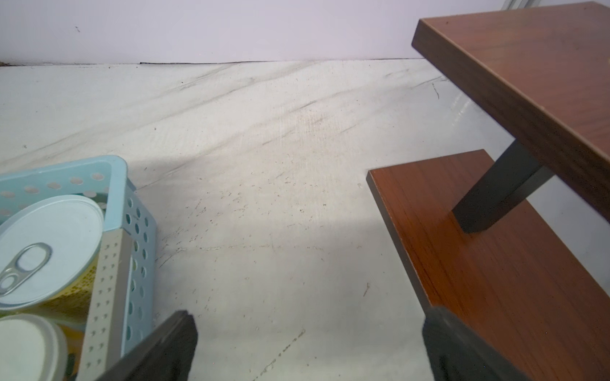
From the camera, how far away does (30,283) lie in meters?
0.158

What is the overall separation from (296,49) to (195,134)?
21.7cm

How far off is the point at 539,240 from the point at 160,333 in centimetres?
30.6

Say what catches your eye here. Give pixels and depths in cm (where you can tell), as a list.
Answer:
- stepped wooden stand [490,270]: 21.4 cm
- basket [141,240]: 20.6 cm
- pull-ring can [42,248]

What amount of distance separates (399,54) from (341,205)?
31.2 centimetres

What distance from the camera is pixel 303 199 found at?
26.8 cm

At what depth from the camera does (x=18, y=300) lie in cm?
15.3

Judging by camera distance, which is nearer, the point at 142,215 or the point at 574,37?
the point at 574,37

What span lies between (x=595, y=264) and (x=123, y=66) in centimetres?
65.4

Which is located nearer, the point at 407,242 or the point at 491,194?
the point at 491,194

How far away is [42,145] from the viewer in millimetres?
305

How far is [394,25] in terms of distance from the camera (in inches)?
15.10

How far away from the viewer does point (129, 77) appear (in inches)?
15.20

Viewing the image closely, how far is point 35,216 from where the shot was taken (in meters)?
0.182

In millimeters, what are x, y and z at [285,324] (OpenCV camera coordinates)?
(-16, 102, 204)

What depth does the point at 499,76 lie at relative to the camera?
0.367 ft

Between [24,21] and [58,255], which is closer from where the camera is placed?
[58,255]

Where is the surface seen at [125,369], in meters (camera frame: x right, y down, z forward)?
(-0.048, 0.045, 0.068)
